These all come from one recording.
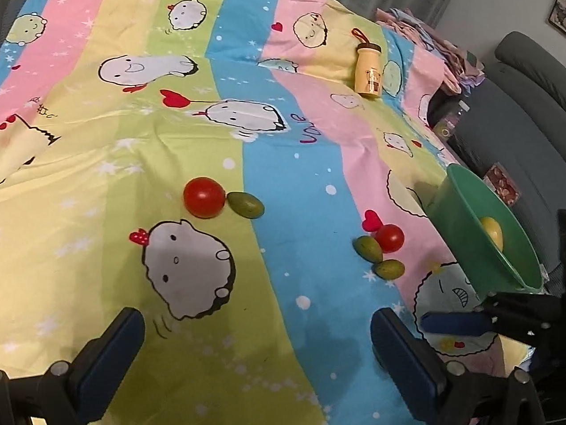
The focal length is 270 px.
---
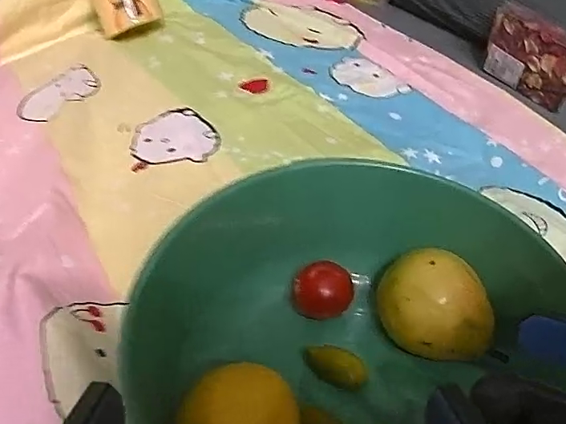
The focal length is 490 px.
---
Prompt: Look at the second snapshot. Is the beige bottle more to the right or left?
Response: Left.

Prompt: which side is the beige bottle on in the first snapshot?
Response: Right.

